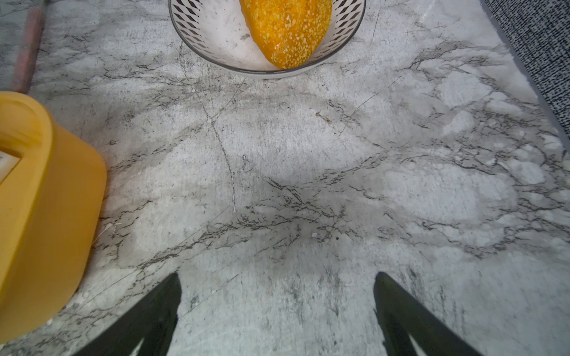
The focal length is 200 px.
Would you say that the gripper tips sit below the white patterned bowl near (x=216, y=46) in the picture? yes
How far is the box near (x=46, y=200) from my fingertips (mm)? around 153mm
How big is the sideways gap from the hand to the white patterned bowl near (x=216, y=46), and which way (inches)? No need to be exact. left: 3in
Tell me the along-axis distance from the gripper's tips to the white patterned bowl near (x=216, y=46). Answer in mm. around 203mm
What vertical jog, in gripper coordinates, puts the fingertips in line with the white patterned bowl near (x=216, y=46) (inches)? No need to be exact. up: 4in
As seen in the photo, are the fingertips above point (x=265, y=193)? no
